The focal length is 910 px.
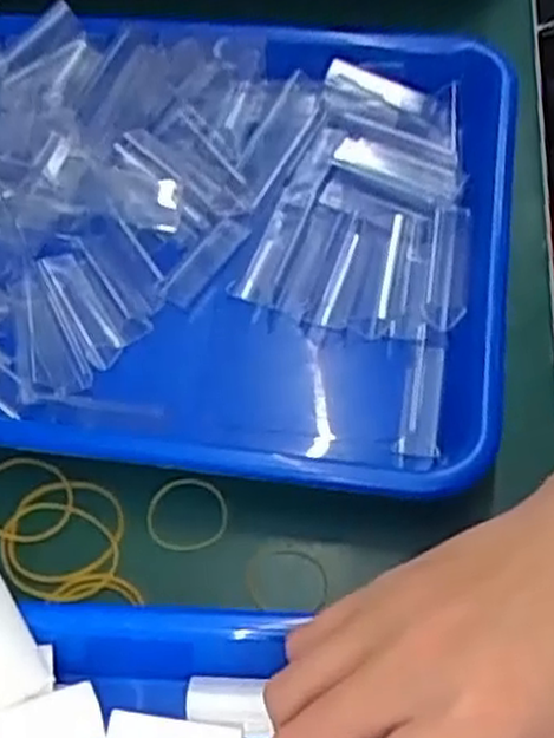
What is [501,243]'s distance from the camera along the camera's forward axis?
0.416 meters

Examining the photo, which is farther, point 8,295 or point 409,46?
point 409,46

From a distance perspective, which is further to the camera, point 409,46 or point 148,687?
point 409,46

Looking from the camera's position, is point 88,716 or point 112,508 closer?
point 88,716

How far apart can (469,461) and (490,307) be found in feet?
0.249

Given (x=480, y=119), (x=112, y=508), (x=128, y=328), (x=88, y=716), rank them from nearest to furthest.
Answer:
(x=88, y=716)
(x=112, y=508)
(x=128, y=328)
(x=480, y=119)

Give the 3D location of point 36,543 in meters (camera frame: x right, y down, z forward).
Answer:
(-0.098, 0.071, 0.355)

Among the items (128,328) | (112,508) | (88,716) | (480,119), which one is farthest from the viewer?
(480,119)

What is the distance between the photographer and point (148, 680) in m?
0.314

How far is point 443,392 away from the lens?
1.278ft

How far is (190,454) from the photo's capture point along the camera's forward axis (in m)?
0.349

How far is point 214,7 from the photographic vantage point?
540mm

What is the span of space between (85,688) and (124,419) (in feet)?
0.364

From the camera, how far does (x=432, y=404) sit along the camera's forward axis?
38.7 centimetres

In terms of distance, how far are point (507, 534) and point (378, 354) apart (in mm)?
141

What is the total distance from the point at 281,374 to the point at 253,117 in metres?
0.132

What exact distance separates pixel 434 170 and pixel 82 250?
0.164 metres

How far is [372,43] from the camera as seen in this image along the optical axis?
468 mm

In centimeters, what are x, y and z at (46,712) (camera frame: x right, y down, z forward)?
(-7.7, 11.6, 28.8)

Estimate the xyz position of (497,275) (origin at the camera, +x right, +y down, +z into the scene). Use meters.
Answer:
(0.092, -0.037, 0.403)

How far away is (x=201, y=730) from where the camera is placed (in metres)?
0.292

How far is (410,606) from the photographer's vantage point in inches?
10.47

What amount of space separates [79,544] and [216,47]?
24.9 centimetres
